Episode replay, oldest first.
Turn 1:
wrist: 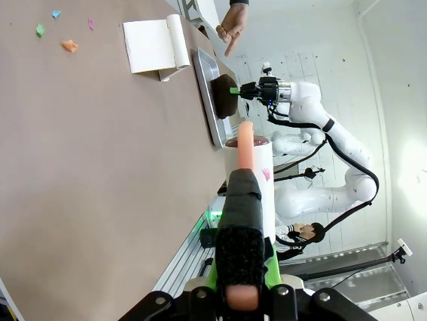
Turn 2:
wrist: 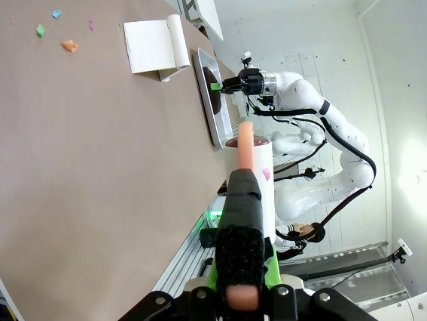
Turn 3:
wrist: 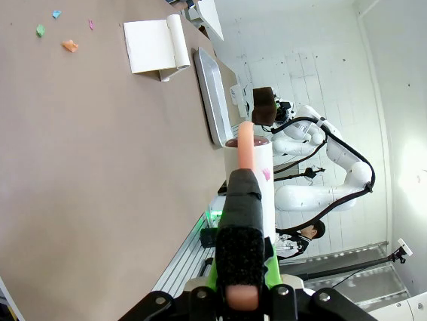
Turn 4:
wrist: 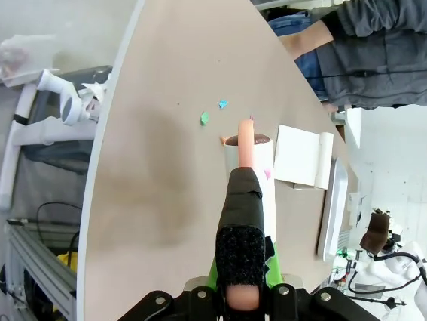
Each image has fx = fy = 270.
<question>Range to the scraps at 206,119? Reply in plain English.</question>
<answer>I'd say 0.3 metres.</answer>
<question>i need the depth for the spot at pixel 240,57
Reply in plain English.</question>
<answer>About 0.4 metres.</answer>
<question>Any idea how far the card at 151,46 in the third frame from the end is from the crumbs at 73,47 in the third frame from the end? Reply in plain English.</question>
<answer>Best guess: 0.2 metres.</answer>
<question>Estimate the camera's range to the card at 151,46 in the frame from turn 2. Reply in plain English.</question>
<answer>Somewhere near 0.5 metres.</answer>
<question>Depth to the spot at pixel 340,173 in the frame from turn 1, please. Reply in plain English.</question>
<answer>That's 4.0 metres.</answer>
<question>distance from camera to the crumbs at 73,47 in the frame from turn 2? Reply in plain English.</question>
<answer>Depth: 0.3 metres.</answer>
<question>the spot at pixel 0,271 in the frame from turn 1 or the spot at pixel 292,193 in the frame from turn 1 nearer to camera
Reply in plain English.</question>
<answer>It's the spot at pixel 0,271 in the frame from turn 1.</answer>
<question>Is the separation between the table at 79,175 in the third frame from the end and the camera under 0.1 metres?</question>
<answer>no</answer>
